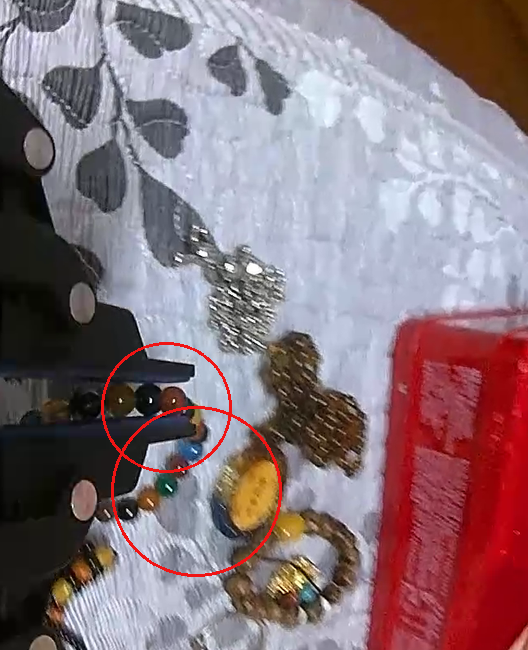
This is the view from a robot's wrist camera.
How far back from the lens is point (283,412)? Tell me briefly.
Looks like 19.0cm.
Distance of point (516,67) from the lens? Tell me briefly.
Roughly 133.2cm from the viewpoint.
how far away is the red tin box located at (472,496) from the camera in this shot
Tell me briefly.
Looks like 20.8cm.
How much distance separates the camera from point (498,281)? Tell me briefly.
Estimated at 31.5cm.
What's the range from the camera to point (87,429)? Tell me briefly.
Looks like 8.6cm.
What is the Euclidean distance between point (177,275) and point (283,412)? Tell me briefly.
Best guess: 6.8cm.
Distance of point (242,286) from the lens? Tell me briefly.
Roughly 17.1cm.
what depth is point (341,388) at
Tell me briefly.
Around 22.0cm.
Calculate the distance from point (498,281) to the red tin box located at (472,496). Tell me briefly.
I get 16.5cm.
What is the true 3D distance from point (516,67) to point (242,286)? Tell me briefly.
Somewhere around 164.5cm.
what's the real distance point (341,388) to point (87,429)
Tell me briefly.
15.0cm or so.
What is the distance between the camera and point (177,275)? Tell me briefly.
16.1cm, roughly.
